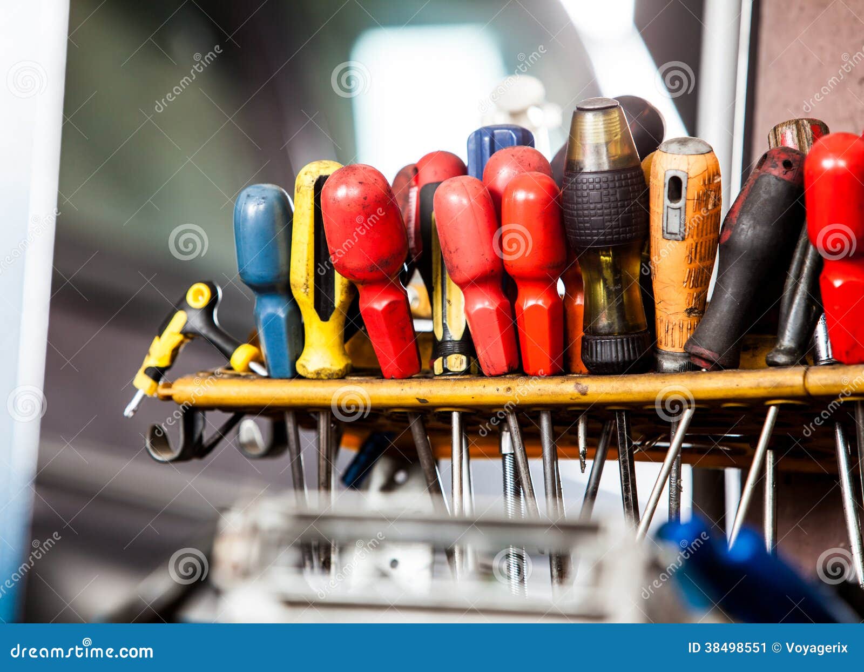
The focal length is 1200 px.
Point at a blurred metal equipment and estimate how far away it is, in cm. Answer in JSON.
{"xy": [414, 542], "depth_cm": 34.4}
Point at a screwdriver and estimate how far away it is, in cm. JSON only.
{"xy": [610, 253], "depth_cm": 53.2}
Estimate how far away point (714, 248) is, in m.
0.527
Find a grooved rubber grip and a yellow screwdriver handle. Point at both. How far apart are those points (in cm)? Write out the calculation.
Grooved rubber grip: pixel (751, 256), depth ≈ 51.5 cm
Yellow screwdriver handle: pixel (682, 241), depth ≈ 52.1 cm
Difference in the image plane ≈ 2.9 cm
Depth difference = 52.1 − 51.5 = 0.6 cm
Total distance = √(difference in the image plane² + depth difference²) = √(2.9² + 0.6²) = 3.0 cm
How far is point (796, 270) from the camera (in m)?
0.513
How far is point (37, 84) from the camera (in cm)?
79.2
